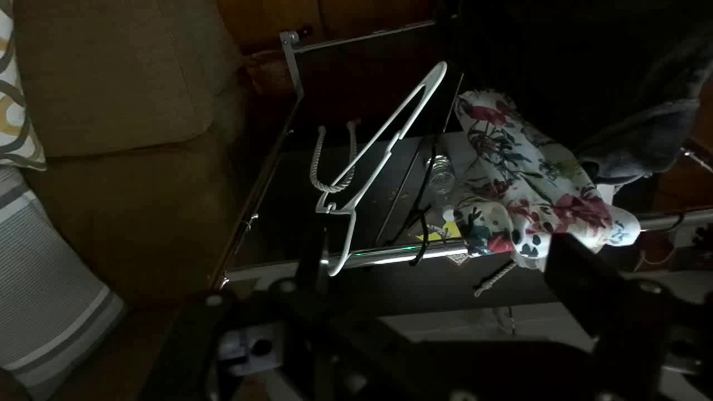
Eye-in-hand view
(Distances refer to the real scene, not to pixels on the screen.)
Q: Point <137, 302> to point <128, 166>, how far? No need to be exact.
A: Approx. 45 cm
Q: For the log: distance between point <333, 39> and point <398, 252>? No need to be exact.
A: Approx. 83 cm
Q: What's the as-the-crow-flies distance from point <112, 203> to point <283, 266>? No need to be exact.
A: Approx. 65 cm
